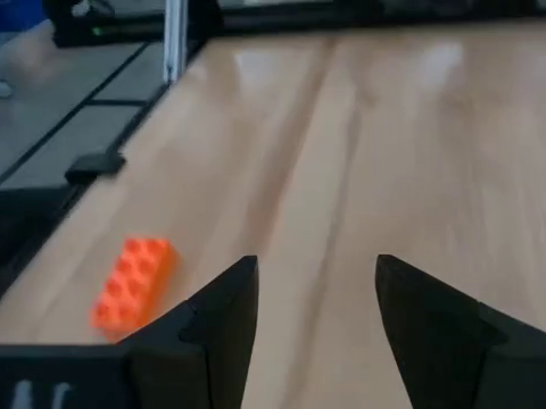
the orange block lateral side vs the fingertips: left
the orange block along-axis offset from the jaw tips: 0.101 m
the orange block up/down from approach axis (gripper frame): 0.069 m down
